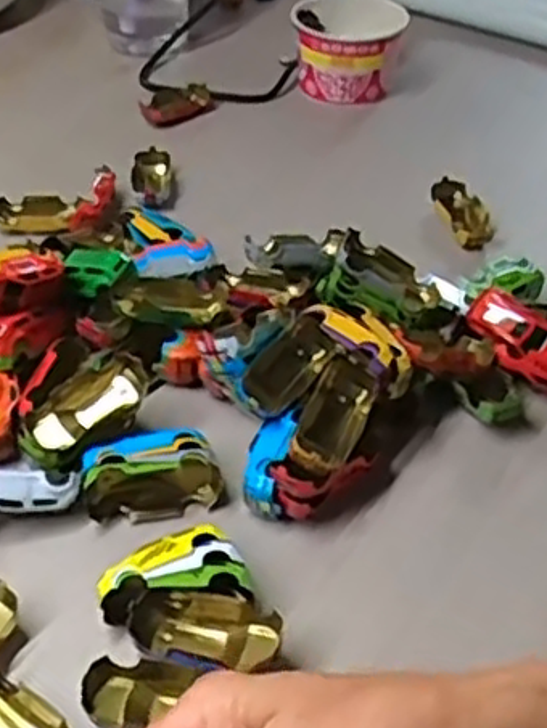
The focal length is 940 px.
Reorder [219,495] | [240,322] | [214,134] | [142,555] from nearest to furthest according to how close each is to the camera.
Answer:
[142,555] < [219,495] < [240,322] < [214,134]

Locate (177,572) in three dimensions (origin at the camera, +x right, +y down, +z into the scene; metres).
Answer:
(-0.041, 0.090, 0.408)

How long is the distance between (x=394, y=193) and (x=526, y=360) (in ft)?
0.682

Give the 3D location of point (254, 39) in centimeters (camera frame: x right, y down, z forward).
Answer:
(-1.8, -31.2, 89.5)

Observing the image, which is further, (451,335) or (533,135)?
(533,135)

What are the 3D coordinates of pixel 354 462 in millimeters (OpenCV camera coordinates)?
(40, 48, 471)

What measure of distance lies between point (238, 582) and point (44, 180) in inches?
15.53

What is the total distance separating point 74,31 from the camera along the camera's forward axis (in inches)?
34.07

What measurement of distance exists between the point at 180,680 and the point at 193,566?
0.157ft

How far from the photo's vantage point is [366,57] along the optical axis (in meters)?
0.753

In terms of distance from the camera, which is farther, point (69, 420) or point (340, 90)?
point (340, 90)

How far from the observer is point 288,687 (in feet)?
0.986

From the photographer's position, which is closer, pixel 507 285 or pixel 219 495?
pixel 219 495

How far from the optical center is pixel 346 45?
0.748 m

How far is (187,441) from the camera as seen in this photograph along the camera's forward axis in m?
0.471

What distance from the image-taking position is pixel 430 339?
1.777ft

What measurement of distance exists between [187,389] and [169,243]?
0.391 ft

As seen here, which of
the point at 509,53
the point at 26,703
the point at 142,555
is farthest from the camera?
the point at 509,53

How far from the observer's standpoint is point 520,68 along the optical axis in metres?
0.835

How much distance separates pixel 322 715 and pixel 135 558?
152 mm

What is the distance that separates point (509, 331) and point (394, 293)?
6.7cm

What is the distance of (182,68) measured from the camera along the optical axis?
844 mm

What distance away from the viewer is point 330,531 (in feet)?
1.523
